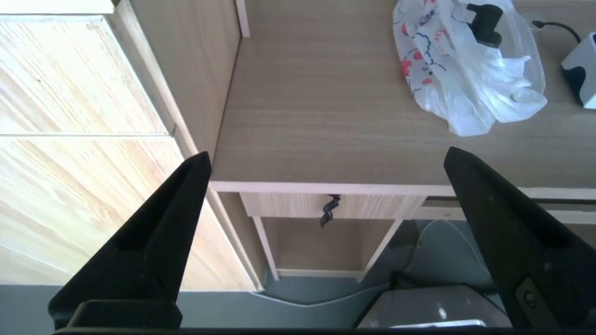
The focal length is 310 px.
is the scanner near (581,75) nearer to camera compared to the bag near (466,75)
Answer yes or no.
No
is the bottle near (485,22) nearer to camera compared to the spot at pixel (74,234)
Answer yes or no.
Yes
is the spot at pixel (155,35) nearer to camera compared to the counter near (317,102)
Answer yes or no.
Yes
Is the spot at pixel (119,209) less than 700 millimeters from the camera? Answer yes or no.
Yes
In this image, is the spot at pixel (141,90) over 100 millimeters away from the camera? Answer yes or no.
Yes
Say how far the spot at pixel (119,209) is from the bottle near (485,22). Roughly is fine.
About 58 centimeters
